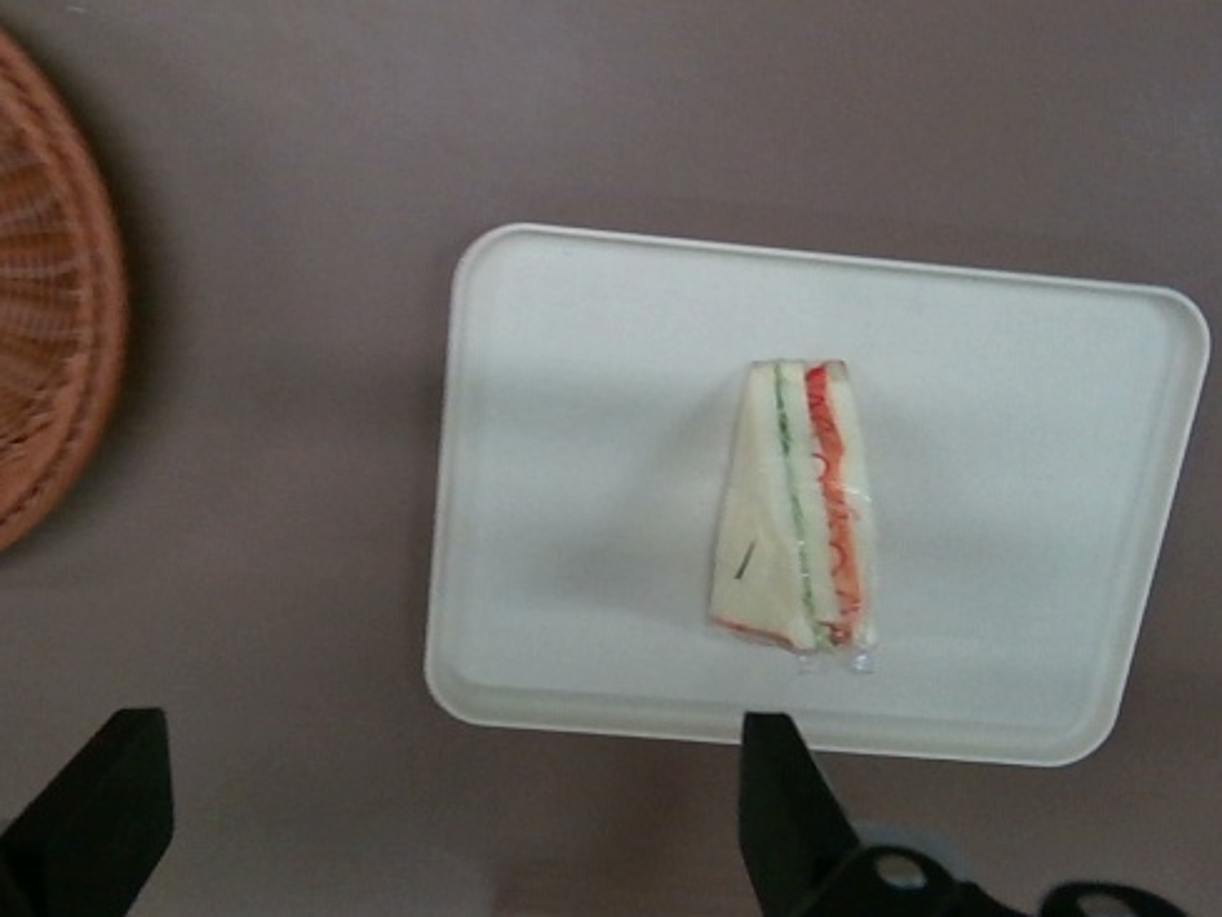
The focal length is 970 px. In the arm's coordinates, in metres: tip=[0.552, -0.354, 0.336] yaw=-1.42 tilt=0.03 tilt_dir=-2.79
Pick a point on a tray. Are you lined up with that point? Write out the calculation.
Tray: at (554, 627)
Going straight down, the gripper lands at: (502, 385)
Gap right in the picture ≈ 0.025 m
Gap up in the picture ≈ -0.132 m
Picture right, in the arm's axes = (cos(yaw), sin(yaw)) = (cos(-1.42), sin(-1.42)) = (0.150, -0.989)
Picture up, in the arm's axes = (-sin(yaw), cos(yaw)) = (0.989, 0.150)
Move = gap right · picture right + gap up · picture up = 0.025 · (0.150, -0.989) + (-0.132) · (0.989, 0.150) = (-0.127, -0.045) m
Goal = tip + move = (0.552, -0.354) + (-0.127, -0.045) = (0.425, -0.399) m
Length of the move = √((-0.127)² + (-0.045)²) = 0.135 m
Lined up (within 0.02 m)? 0.135 ≥ 0.02, so no
